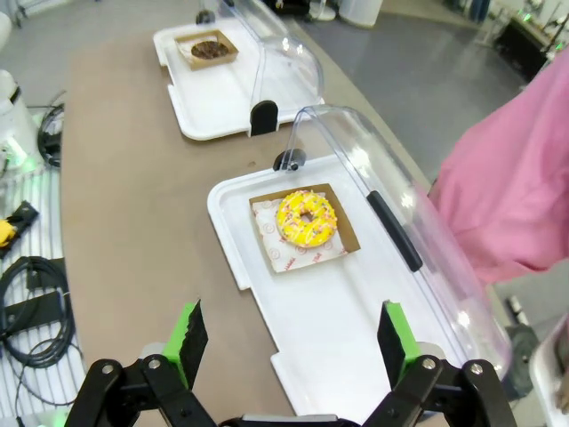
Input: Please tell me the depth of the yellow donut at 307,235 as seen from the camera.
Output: 48.1 cm or so.
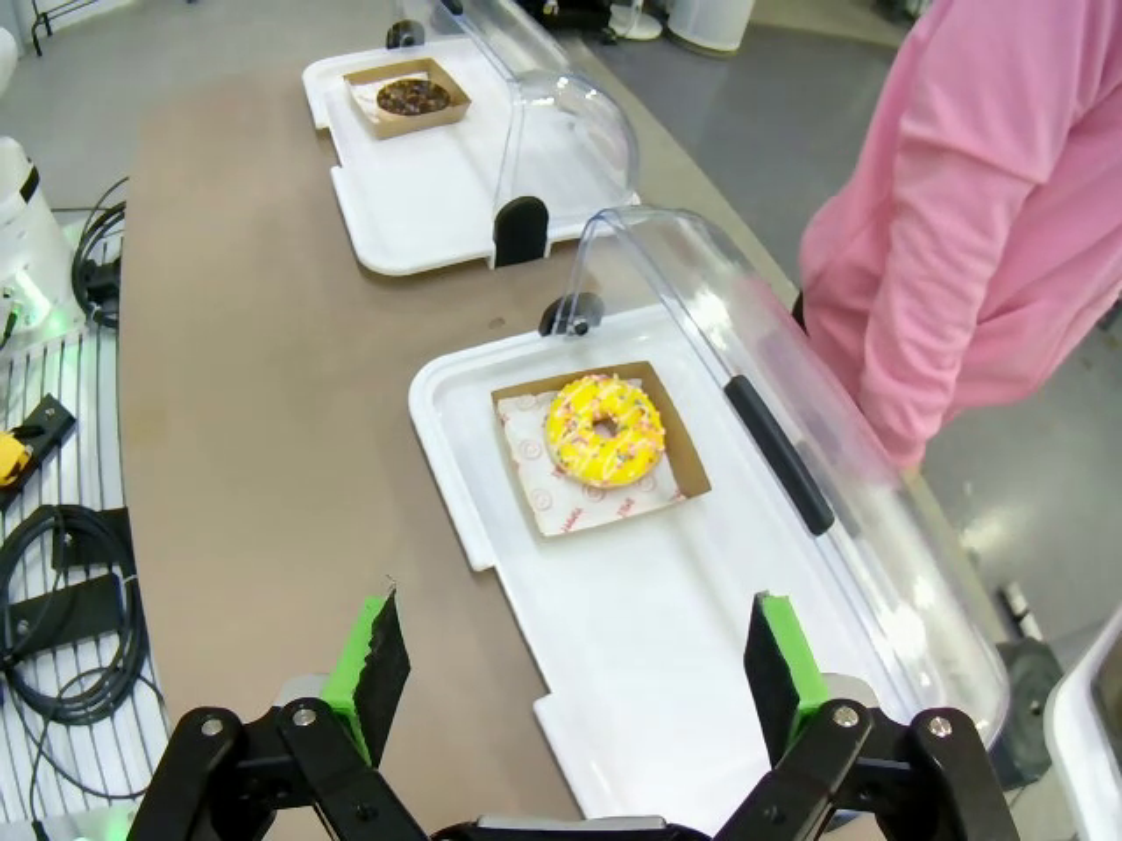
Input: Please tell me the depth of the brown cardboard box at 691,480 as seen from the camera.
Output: 49.2 cm or so.
